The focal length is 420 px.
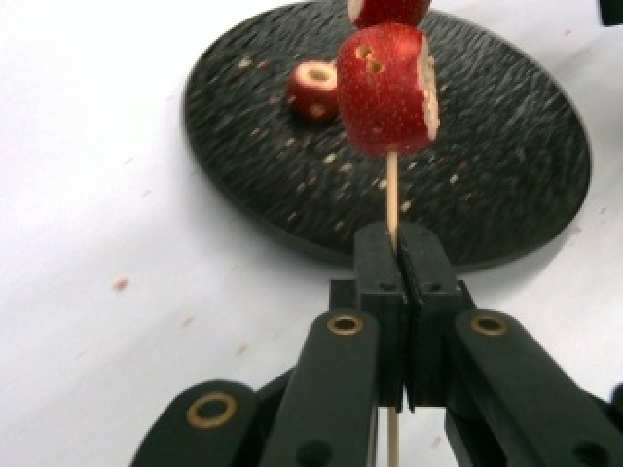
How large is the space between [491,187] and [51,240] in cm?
19.8

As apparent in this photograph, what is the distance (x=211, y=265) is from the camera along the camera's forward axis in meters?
0.182

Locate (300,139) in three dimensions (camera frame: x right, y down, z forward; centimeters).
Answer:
(-0.5, -4.8, 21.4)

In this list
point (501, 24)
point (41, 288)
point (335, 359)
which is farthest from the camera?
point (501, 24)

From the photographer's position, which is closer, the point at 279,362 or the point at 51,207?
the point at 279,362

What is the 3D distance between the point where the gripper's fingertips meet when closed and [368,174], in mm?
99

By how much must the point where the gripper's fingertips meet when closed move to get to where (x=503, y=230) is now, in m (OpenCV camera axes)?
(0.063, -0.009, 0.064)

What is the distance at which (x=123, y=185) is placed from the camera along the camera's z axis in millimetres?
205

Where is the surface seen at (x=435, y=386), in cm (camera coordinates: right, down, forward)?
(2.2, 2.7, 7.3)

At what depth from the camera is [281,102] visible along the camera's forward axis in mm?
230

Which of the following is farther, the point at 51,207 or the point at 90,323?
the point at 51,207

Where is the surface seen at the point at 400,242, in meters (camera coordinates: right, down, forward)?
(0.019, 0.002, 0.088)

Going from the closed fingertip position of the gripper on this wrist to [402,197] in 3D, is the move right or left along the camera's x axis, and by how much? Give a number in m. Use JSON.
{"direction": "right", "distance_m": 0.023}

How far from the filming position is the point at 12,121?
0.743 feet

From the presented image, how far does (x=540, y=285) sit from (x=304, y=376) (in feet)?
0.535

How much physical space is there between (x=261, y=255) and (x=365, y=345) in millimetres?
127

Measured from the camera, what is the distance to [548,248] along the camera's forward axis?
0.637 ft

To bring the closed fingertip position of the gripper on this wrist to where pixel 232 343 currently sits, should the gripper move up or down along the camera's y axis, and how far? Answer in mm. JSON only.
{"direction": "down", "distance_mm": 34}

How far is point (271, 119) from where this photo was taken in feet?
0.719

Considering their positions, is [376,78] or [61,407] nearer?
[376,78]

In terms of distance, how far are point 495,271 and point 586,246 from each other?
0.054m

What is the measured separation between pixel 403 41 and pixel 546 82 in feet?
0.676

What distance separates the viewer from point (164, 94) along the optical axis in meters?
0.244

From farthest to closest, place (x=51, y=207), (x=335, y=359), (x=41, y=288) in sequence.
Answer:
(x=51, y=207), (x=41, y=288), (x=335, y=359)

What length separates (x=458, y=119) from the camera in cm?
23.2

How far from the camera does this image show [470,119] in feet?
0.760
